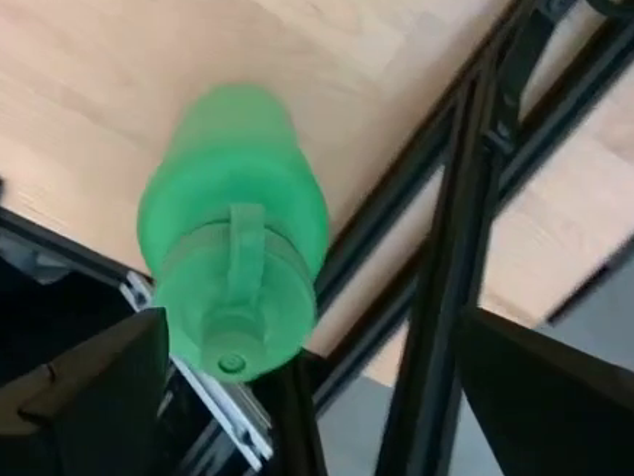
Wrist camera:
In camera coordinates, the upright green bottle near <230, 229> has a depth of 0.122 m.
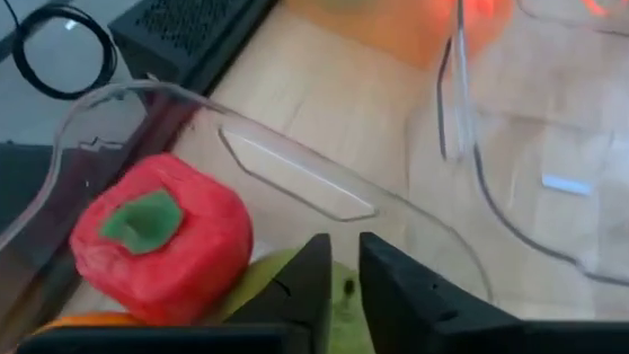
In camera coordinates, the red pepper near <161, 233> has a depth of 0.140 m.
